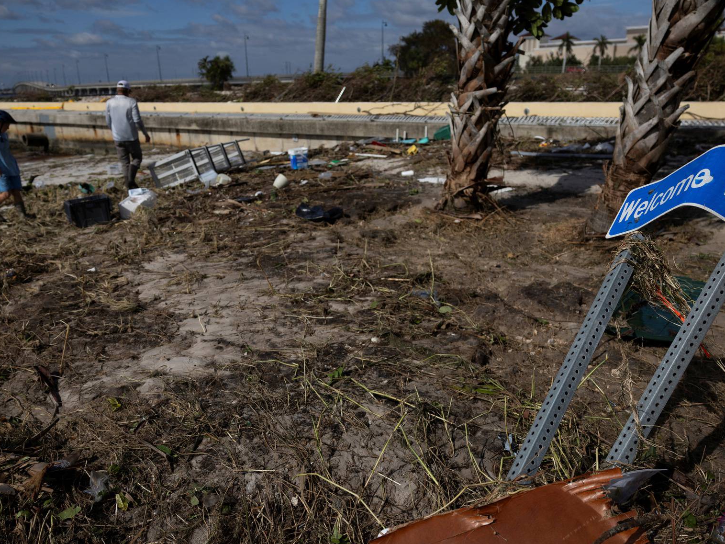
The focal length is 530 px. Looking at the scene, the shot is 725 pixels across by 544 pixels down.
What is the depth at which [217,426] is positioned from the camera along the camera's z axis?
2701mm

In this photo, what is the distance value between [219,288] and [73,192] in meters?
5.29

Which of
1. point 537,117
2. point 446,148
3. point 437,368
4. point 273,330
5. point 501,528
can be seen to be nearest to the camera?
point 501,528

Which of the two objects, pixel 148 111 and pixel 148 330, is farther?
pixel 148 111

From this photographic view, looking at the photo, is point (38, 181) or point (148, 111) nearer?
point (38, 181)

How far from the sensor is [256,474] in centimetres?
245

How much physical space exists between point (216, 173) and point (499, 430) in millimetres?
7547

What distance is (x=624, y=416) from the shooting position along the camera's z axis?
2659 mm

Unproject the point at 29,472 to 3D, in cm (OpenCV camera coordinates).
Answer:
(-151, 92, 244)

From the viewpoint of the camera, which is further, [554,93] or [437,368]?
[554,93]

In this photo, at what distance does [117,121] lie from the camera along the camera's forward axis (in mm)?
7866

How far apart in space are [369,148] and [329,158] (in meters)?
1.03

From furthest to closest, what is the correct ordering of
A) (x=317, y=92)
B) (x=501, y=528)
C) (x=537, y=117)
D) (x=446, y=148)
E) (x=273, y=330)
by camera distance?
(x=317, y=92) > (x=537, y=117) > (x=446, y=148) > (x=273, y=330) > (x=501, y=528)

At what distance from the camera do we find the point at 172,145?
15.8m

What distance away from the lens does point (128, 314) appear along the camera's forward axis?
4.07 metres

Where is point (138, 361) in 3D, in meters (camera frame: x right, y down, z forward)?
(-1.42, 0.57, 3.39)

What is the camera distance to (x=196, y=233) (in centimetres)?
605

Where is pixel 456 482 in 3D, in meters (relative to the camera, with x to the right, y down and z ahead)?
(0.43, 0.96, 2.35)

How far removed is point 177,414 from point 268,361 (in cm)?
62

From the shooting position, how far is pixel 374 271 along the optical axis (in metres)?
4.59

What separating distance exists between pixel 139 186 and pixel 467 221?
5.91m

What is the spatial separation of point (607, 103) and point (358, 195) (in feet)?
25.1

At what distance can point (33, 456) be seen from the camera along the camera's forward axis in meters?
2.58
